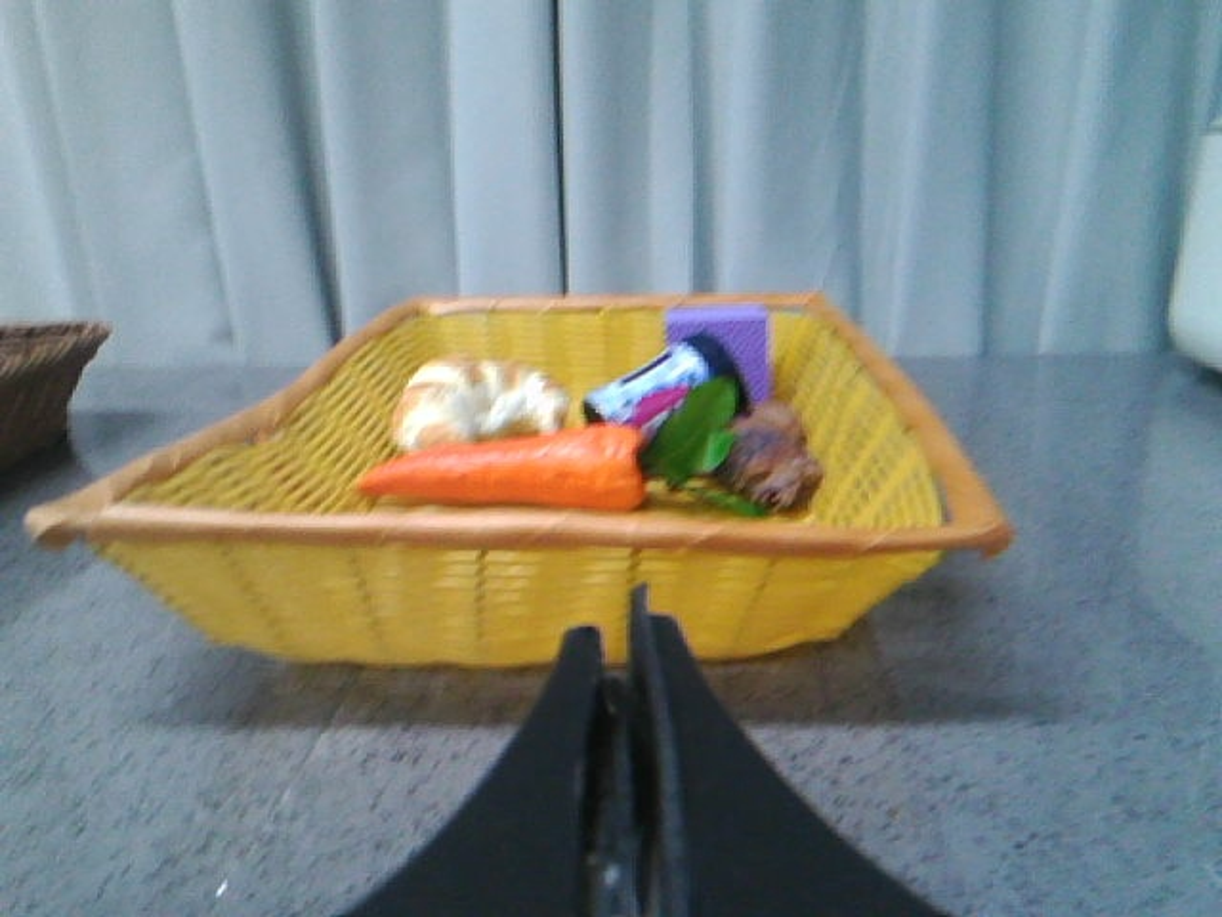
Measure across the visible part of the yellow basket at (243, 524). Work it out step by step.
True size ≈ 29.0 cm
Opposite edges: (82, 489), (973, 473)
Apparent size = √((973 − 82)² + (489 − 473)²) = 891 px
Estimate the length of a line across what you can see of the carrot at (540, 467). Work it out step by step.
True size ≈ 12.8 cm
Opposite edges: (377, 467), (638, 467)
Apparent size = 638 − 377 = 261 px
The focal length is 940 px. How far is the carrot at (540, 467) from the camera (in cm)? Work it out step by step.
Distance from the camera = focal length × true size ÷ apparent size = 940 × 12.8 ÷ 261 = 46.1 cm
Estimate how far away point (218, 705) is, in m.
0.322
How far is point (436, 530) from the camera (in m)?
0.269
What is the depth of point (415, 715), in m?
0.312
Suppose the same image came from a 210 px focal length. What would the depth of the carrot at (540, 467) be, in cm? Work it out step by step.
Distance from the camera = focal length × true size ÷ apparent size = 210 × 12.8 ÷ 261 = 10.3 cm
